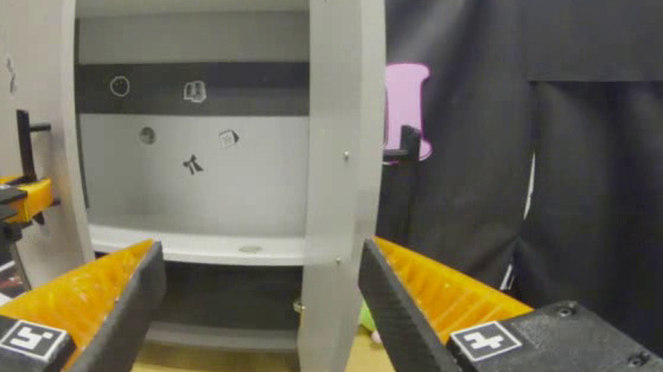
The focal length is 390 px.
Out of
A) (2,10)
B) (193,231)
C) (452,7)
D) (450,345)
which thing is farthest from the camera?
(452,7)

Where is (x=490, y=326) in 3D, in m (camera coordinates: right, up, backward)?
(0.043, -0.045, -0.090)

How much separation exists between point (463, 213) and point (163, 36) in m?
1.069

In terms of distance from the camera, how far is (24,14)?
0.276 meters

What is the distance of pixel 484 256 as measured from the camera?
4.232 feet

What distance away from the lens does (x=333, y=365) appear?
32.6 centimetres

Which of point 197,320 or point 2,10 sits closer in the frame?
point 2,10

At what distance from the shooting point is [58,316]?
0.277ft

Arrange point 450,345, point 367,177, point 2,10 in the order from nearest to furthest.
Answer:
point 450,345 → point 367,177 → point 2,10

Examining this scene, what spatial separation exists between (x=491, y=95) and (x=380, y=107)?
3.406 feet

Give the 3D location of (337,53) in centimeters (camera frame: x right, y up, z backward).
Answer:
(0.7, 12.0, -29.0)

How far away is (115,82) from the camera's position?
71.6 cm

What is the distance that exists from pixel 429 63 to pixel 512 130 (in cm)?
39.3

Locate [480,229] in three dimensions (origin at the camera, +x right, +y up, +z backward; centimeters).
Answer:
(51.7, -19.1, -125.2)

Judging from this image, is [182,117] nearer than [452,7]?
Yes

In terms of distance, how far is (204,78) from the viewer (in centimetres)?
75.4

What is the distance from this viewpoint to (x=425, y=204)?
1189 mm

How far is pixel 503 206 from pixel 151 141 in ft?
3.659

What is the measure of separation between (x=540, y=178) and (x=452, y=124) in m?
0.377

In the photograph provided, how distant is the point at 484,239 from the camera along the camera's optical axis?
1.267 meters

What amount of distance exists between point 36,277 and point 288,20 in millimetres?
745

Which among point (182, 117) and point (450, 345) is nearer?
point (450, 345)

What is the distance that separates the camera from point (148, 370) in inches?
27.09
